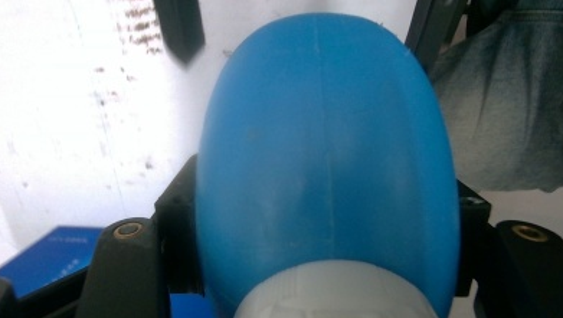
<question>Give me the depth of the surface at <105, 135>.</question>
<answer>It's about 0.317 metres away.</answer>
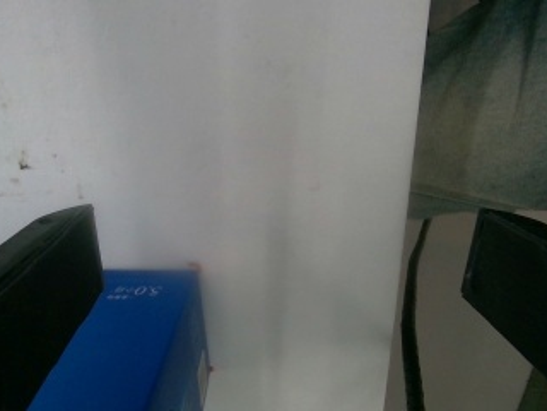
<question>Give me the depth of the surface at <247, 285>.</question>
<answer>It's about 0.269 metres away.</answer>
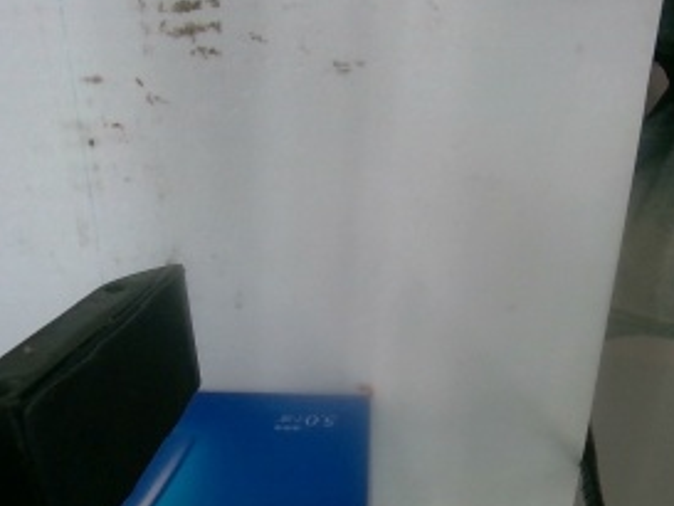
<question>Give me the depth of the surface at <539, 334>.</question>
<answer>It's about 0.309 metres away.</answer>
